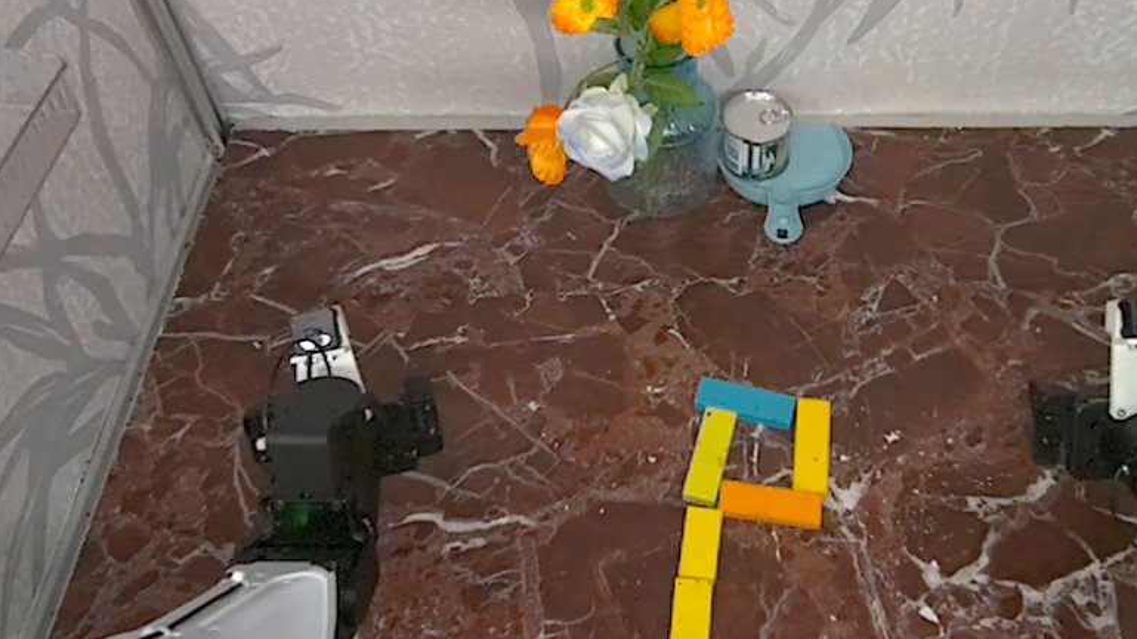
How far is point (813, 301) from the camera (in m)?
1.086
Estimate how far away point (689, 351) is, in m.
1.048
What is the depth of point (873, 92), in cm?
124.4
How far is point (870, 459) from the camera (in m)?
0.973
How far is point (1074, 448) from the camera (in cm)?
83.8
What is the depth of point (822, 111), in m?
1.256
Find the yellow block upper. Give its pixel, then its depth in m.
(708, 459), 0.959 m
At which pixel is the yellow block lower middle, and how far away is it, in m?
(703, 522), 0.921 m
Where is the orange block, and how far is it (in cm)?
(742, 500), 93.8 cm
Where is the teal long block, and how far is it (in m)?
(759, 406), 0.993 m
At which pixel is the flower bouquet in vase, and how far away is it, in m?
(646, 122), 0.849 m
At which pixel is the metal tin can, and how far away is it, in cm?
(759, 122), 116.2 cm
